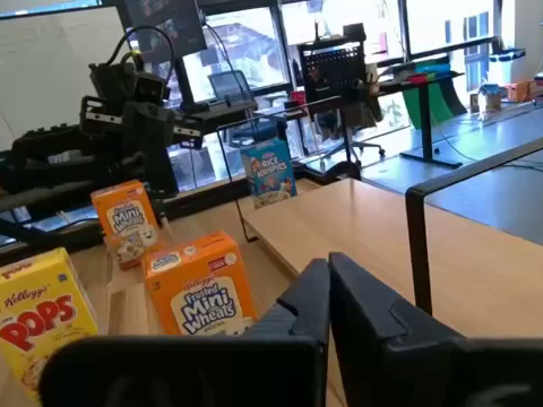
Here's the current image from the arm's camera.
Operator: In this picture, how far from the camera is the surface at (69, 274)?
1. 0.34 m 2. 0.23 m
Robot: 1
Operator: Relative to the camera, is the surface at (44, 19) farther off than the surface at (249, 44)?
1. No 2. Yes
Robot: 1
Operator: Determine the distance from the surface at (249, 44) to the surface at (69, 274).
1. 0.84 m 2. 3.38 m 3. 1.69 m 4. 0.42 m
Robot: 2
